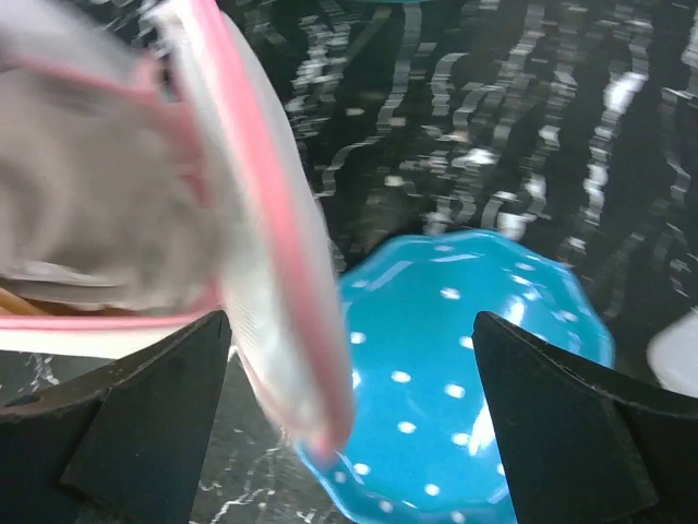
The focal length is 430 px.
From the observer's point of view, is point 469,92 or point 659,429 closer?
point 659,429

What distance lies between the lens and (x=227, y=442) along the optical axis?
27.9cm

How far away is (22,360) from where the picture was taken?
0.883 feet

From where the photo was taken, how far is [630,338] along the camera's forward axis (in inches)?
11.08

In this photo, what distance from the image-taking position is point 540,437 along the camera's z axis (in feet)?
0.318

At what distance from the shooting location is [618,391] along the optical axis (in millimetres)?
79

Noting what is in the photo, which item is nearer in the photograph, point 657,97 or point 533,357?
point 533,357

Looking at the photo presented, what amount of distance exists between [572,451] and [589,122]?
0.250 metres

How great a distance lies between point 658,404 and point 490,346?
6.3cm

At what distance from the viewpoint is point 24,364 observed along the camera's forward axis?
270 mm

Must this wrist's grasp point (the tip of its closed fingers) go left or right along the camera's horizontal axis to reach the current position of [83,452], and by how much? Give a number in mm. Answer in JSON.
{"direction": "left", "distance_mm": 43}

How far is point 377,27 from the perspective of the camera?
0.259m

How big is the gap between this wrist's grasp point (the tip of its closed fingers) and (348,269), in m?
0.123

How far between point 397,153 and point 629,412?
0.221 m

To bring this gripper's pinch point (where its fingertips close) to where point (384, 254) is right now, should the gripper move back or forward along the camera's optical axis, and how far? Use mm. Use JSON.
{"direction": "forward", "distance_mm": 99}

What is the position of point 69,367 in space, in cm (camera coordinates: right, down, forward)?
(-18.2, 6.4, 27.1)

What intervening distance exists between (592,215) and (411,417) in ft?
0.572

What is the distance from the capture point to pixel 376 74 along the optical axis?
0.262m

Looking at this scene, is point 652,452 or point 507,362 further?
point 507,362

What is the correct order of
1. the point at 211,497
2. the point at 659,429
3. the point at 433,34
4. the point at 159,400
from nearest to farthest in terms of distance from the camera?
the point at 659,429, the point at 159,400, the point at 433,34, the point at 211,497

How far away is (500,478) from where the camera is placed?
0.276m

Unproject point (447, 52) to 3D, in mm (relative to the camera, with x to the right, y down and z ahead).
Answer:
(58, -132, 262)

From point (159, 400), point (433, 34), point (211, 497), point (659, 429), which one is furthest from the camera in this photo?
point (211, 497)

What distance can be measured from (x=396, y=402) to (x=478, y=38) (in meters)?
0.232

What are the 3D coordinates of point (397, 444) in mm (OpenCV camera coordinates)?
(28, 114, 273)

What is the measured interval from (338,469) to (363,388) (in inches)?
2.13

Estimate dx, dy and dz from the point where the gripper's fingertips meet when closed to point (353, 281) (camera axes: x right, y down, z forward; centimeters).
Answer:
(0.2, -1.1, 10.3)
